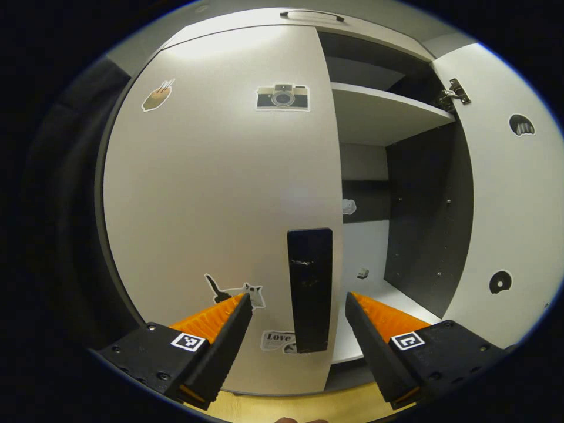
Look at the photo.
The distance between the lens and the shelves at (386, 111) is twenty-one centimetres.
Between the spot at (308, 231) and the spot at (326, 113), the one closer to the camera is the spot at (308, 231).
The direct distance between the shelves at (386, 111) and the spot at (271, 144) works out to twenty-one centimetres.
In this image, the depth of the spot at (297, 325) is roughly twelve centimetres.
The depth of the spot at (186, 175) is fourteen centimetres.
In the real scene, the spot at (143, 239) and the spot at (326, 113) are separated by twenty-two centimetres, point to point.
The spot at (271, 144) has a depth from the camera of fourteen centimetres.
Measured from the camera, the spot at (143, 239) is fifteen centimetres away.
